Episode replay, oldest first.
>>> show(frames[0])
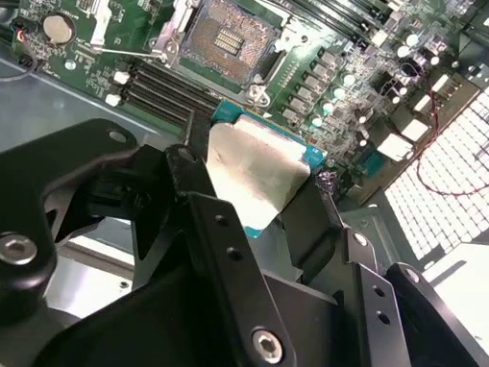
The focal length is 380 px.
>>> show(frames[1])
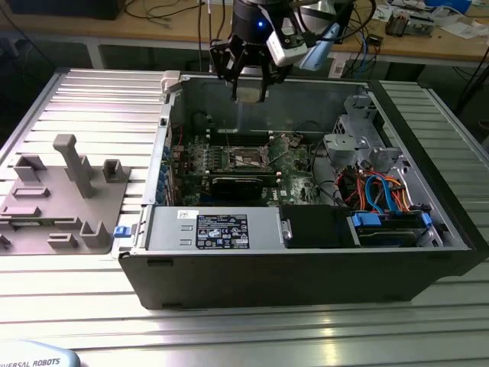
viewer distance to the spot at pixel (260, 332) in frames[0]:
0.06 m.
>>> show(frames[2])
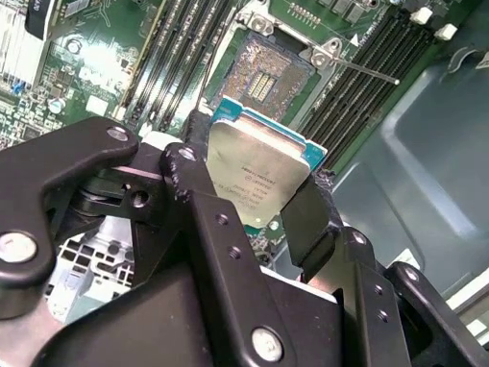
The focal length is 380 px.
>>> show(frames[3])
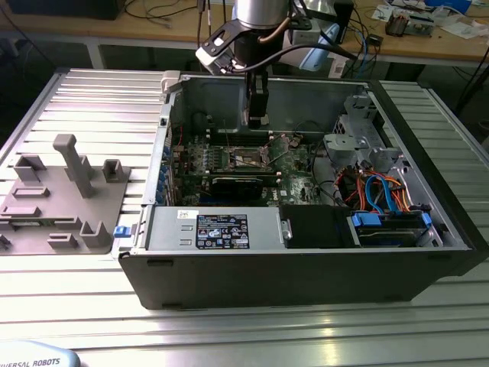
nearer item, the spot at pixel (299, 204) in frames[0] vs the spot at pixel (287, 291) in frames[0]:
The spot at pixel (287, 291) in frames[0].
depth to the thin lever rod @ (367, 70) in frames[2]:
0.23 m.
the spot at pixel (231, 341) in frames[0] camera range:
0.06 m.
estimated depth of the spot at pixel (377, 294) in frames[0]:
0.09 m.
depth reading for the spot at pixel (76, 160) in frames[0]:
0.09 m.
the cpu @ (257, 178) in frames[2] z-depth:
0.15 m.
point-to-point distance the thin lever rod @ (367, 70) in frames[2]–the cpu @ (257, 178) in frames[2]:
0.13 m.
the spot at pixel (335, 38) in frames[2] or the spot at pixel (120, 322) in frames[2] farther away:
The spot at pixel (335, 38) in frames[2].
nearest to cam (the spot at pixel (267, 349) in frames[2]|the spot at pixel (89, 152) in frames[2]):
The spot at pixel (267, 349) in frames[2].
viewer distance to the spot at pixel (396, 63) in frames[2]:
0.26 m.
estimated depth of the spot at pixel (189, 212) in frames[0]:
0.09 m.
